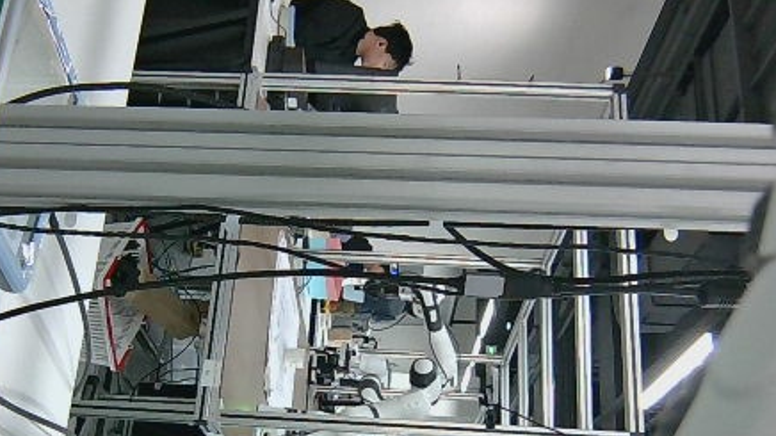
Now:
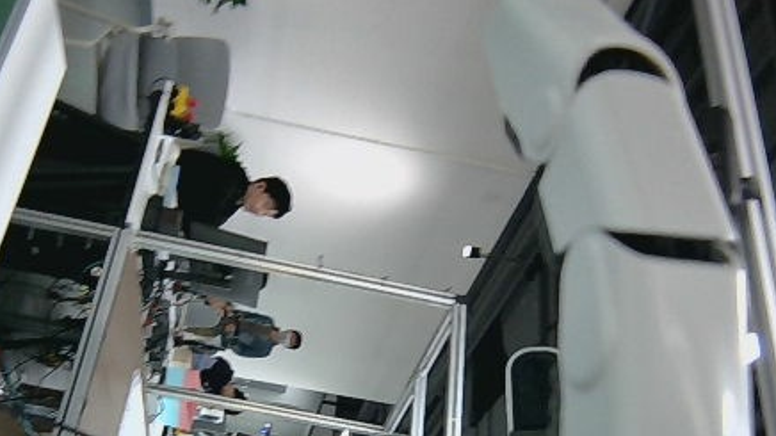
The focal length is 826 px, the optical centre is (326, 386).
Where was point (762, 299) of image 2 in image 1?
out of view
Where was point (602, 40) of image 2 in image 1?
out of view
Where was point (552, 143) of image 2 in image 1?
moved
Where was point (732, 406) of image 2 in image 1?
moved
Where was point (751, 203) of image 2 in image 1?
out of view
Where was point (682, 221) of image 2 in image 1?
out of view
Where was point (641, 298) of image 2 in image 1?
moved
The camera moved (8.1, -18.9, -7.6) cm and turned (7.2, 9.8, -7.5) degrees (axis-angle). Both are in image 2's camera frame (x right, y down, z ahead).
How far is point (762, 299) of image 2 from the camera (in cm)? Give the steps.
In image 1: out of view, so can't triangulate
Estimated depth ≈ 77.8 cm
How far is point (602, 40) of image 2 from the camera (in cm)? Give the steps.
In image 1: out of view, so can't triangulate
Estimated depth ≈ 12.0 cm
